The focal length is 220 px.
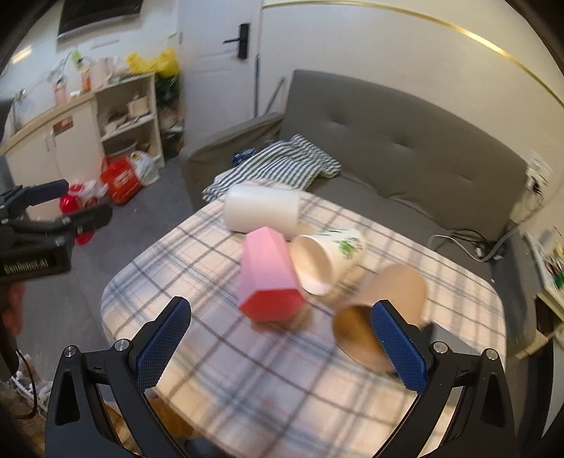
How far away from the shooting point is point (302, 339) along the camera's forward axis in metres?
0.21

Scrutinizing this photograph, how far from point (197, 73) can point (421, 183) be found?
1.62m

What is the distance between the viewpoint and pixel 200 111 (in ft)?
4.64

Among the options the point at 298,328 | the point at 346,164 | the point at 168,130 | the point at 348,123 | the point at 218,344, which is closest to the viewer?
the point at 218,344

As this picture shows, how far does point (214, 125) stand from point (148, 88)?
0.65 m

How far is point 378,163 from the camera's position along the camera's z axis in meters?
0.79

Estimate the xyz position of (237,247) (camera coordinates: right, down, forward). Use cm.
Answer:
(-6.0, 1.6, 29.5)

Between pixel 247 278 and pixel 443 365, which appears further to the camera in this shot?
pixel 247 278

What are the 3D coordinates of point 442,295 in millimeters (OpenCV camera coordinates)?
(243, 90, 253)

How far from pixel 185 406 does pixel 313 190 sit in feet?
2.46

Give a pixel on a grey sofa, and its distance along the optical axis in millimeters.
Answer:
[405,148], 694 millimeters

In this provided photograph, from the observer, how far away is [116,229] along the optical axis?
0.99 meters

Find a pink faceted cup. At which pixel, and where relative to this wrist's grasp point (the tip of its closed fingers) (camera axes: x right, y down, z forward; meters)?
(268, 278), offset (-0.013, 0.002, 0.062)

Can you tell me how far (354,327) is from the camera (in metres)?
0.22

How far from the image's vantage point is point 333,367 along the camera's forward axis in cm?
18.7

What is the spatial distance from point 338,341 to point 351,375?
4.1cm

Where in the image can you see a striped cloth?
(282,162)

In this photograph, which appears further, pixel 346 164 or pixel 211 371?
pixel 346 164

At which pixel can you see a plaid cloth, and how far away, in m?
[219,356], 0.187 m

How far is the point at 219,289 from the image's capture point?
0.802 feet

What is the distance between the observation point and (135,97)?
3.652 ft

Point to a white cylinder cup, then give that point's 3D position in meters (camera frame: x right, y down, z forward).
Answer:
(263,210), at (-0.023, -0.033, 0.271)

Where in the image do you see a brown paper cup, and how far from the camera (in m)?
[398,289], 0.168 m
